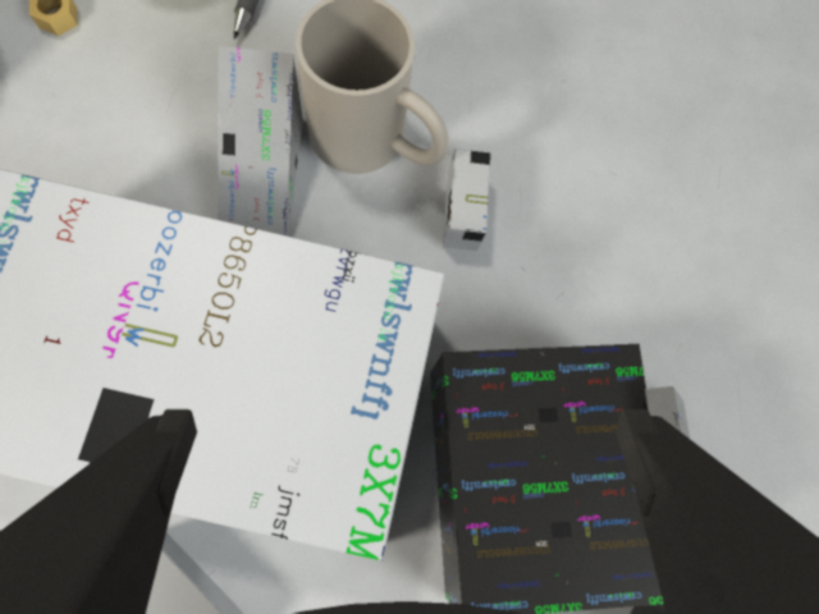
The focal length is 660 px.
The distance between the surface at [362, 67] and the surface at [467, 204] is 12 centimetres.
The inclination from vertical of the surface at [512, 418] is 90 degrees.
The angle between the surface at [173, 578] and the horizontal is 0 degrees.
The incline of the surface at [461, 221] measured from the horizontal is 1 degree.
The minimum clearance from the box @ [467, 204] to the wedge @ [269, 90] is 10 centimetres.
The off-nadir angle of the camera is 16 degrees.
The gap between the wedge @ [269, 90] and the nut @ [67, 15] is 13 centimetres.
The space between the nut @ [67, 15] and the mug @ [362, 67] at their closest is 18 centimetres.
